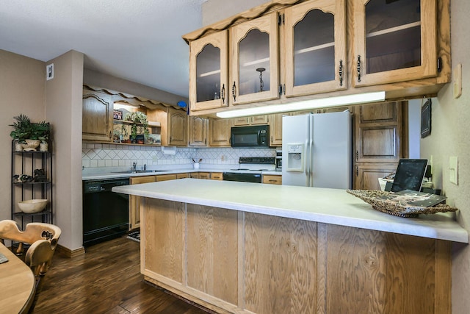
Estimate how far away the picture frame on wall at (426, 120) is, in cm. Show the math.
Endpoints: (427, 99), (426, 137)
True span ≈ 26.7 cm
Span in the image = √((427 − 426)² + (137 − 99)²) = 38 px
Focal length ≈ 240 px
Distance = focal length × true span / span in the image = 240 × 26.7 / 38 = 168.6 cm
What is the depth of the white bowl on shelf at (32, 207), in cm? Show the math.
Endpoints: (17, 205), (47, 203)
True span ≈ 36.1 cm
Span in the image = √((47 − 17)² + (205 − 203)²) = 30 px
Distance = focal length × true span / span in the image = 240 × 36.1 / 30 = 288.8 cm
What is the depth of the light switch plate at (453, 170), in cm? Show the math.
Endpoints: (453, 156), (453, 184)
True span ≈ 12.4 cm
Span in the image = 184 − 156 = 28 px
Distance = focal length × true span / span in the image = 240 × 12.4 / 28 = 106.3 cm
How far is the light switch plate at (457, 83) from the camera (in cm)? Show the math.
Endpoints: (457, 64), (457, 98)
True span ≈ 14.5 cm
Span in the image = 98 − 64 = 34 px
Distance = focal length × true span / span in the image = 240 × 14.5 / 34 = 102.4 cm
